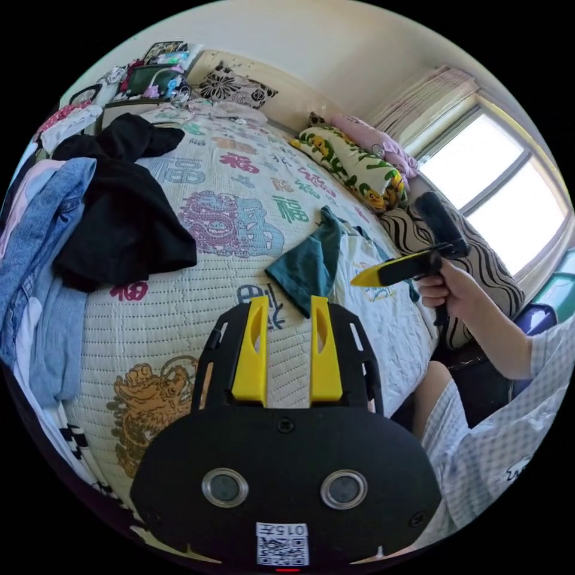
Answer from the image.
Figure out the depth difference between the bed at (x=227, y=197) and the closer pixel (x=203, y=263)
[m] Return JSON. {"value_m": 0.083}
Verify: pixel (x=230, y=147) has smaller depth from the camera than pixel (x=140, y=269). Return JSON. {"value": false}
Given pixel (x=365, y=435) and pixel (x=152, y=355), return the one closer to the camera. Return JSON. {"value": "pixel (x=365, y=435)"}
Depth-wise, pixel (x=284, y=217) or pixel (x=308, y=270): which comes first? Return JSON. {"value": "pixel (x=308, y=270)"}
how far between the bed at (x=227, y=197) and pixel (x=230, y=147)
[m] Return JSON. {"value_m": 0.359}
